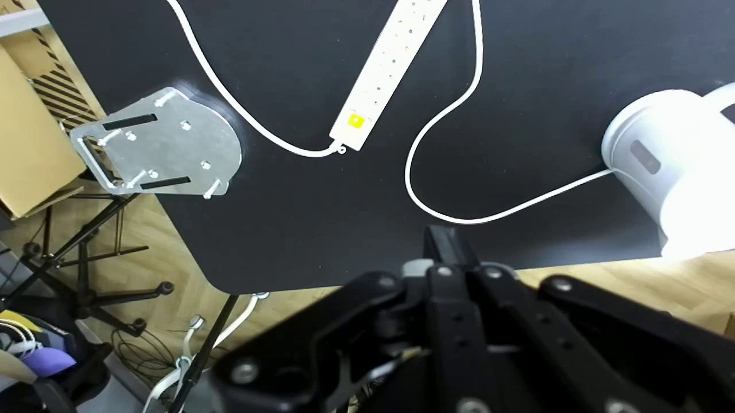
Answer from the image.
Given the round white plastic kettle at (x=681, y=155) and the long white plastic power strip at (x=388, y=69), return the one closer to the camera.
The round white plastic kettle

Who's closer to the camera, the surface at (x=206, y=291) or the flat silver metal plate at (x=167, y=147)?
The flat silver metal plate at (x=167, y=147)

How far does the flat black counter at (x=299, y=230) lie from the point of view of this shot?
~0.78 m

Tell me the distance from the camera to the surface at (x=90, y=272).
~2.16 m

What distance separates the flat black counter at (x=299, y=230) from the round white plastic kettle at (x=681, y=155)?
~0.57 m

